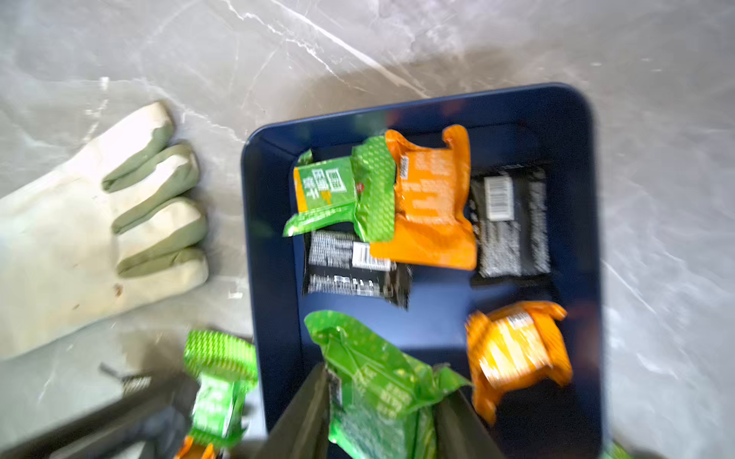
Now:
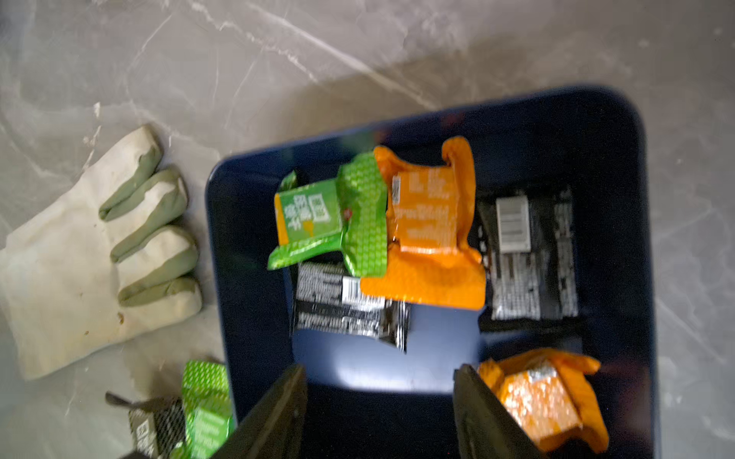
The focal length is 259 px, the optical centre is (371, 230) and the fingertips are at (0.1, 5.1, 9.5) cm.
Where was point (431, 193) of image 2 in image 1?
[434, 171]
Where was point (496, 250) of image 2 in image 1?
[485, 219]
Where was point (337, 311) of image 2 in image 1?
[346, 274]
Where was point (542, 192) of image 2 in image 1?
[521, 172]
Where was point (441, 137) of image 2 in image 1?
[442, 125]
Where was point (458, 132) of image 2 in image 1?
[455, 121]
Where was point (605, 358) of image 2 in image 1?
[569, 306]
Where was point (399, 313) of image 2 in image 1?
[402, 274]
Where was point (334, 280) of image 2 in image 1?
[346, 246]
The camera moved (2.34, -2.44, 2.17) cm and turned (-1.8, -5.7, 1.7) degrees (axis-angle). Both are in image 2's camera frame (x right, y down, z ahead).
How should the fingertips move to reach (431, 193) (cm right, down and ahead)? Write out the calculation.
Match in image 1: (434, 171)
Lens distortion: small
With the camera's turn undone = (434, 171) rotated by (1.8, 5.7, -1.7) degrees = (461, 158)
Parallax in y = 158 - 193 = -35 px
Pixels from centre = 158 - 230 = -72 px
Depth = (focal length × move down - pixels from centre × move ahead) / parallax = (259 × (-2.44) - (-72) × 2.17) / (-35) = (-631.96 - (-156.24)) / (-35) = -475.72 / (-35) = 13.6 cm
Right of the camera ≈ 3.2 cm
Down from the camera ≈ -1.8 cm
Offset = (right, down, depth) - fingertips = (3.2, -1.8, 13.6) - (0.1, 5.1, 9.5) = (3.1, -6.9, 4.1) cm
Would closing now pinch that exact spot? no
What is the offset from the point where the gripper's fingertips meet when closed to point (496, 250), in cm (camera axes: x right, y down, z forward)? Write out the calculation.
Match in image 1: (485, 219)
Lens distortion: small
With the camera's turn undone = (485, 219) rotated by (1.8, 5.7, -1.7) degrees = (517, 206)
Parallax in y = 206 - 250 = -44 px
Pixels from centre = 206 - 230 = -24 px
Depth = (focal length × move down - pixels from centre × move ahead) / parallax = (259 × (-2.44) - (-24) × 2.17) / (-44) = (-631.96 - (-52.08)) / (-44) = -579.88 / (-44) = 13.2 cm
Right of the camera = (x - centre x) × depth / focal length = (496 - 371) × 13.2 / 259 = 6.4 cm
Down from the camera = (y - centre y) × depth / focal length = (250 - 230) × 13.2 / 259 = 1.0 cm
Offset = (right, down, depth) - fingertips = (6.4, 1.0, 13.2) - (0.1, 5.1, 9.5) = (6.3, -4.1, 3.7) cm
Would closing now pinch that exact spot? no
